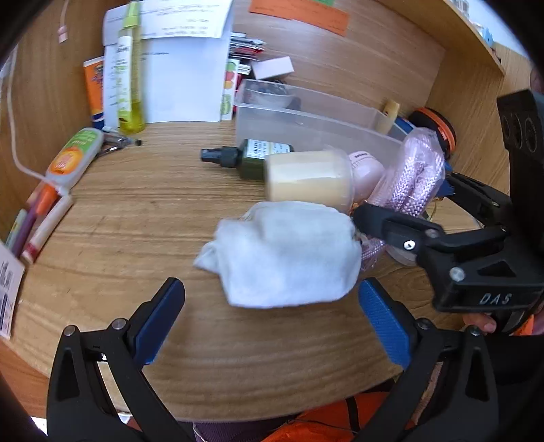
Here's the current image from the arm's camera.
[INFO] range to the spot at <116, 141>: 218 millimeters
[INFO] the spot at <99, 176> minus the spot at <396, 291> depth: 24 millimeters
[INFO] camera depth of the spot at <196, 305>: 123 millimeters
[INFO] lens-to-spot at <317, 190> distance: 152 millimeters
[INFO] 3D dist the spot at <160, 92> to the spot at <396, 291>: 408 millimeters
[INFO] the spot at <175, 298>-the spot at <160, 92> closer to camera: the spot at <175, 298>
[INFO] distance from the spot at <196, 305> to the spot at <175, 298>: 31 millimeters
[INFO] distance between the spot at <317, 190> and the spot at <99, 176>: 241 millimeters
